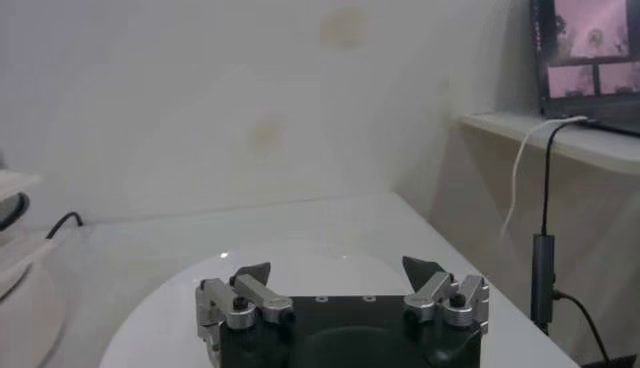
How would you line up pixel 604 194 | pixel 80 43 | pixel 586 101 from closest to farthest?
pixel 80 43, pixel 586 101, pixel 604 194

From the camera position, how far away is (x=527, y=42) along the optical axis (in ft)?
2.127

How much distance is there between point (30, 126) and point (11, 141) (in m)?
0.042

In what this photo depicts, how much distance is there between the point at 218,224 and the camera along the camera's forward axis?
23.27 inches

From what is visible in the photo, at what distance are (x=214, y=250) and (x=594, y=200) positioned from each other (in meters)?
0.900

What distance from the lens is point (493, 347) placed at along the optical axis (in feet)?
1.073

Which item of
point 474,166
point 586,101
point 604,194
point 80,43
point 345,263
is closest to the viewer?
point 345,263

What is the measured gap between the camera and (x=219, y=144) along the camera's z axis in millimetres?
604

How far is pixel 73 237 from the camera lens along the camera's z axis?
567mm

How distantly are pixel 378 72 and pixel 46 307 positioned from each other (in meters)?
0.586

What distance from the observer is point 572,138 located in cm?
44.7

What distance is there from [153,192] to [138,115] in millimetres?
142

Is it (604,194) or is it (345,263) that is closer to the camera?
(345,263)

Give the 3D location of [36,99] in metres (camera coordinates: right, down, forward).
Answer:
(-0.464, -0.147, 0.527)

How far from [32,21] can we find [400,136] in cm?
63.4

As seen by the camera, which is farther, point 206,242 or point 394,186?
point 394,186

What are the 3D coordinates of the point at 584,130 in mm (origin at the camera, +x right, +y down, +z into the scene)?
(387, -88, 482)

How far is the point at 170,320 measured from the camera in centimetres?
36.4

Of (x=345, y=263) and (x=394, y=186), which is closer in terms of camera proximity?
(x=345, y=263)

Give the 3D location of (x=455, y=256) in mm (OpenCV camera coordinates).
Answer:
(193, 96, 479)

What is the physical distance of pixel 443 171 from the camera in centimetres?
71.3

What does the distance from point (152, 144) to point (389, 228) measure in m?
0.442

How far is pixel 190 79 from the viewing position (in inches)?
21.93
